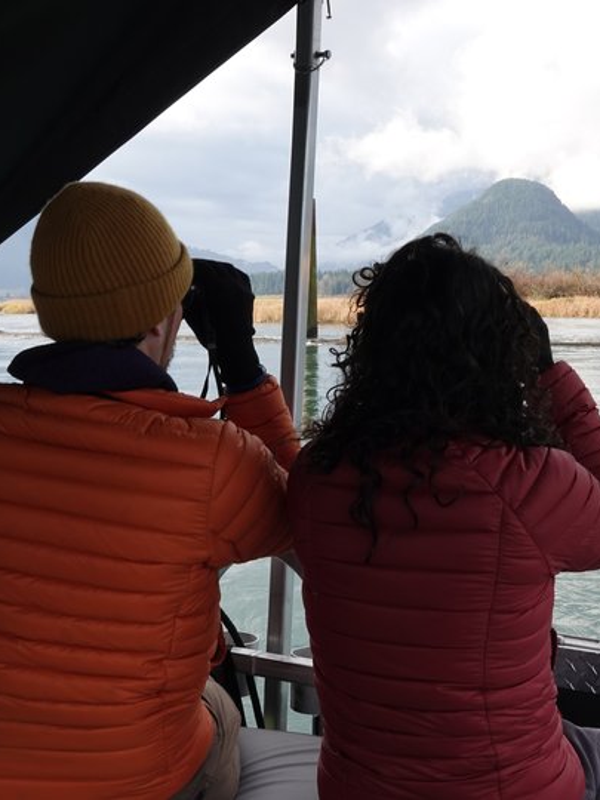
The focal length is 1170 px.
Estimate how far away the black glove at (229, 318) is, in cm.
174.0
